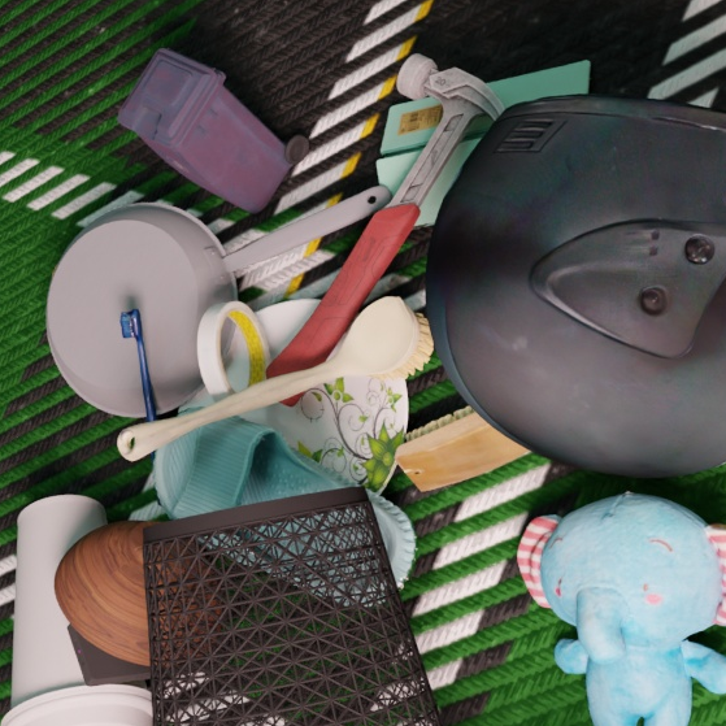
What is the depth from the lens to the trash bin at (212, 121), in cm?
110.4
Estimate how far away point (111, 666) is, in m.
0.98
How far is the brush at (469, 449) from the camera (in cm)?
94.8
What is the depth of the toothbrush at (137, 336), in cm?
106.2
